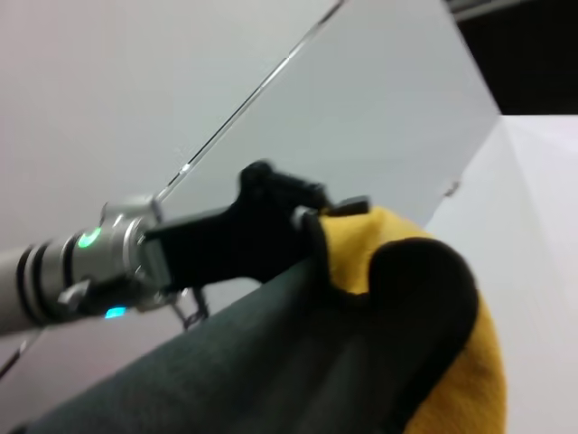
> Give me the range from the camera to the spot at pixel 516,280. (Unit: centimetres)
It's roughly 82.8 cm from the lens.
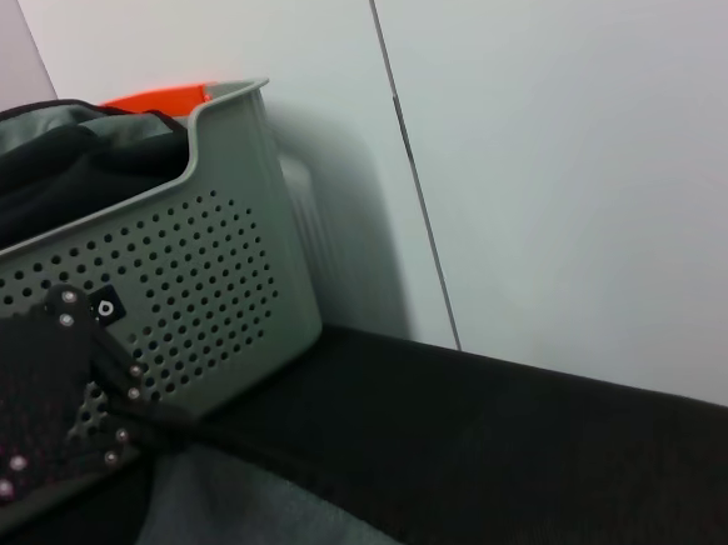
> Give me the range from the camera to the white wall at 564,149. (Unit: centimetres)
It's roughly 44.7 cm from the lens.
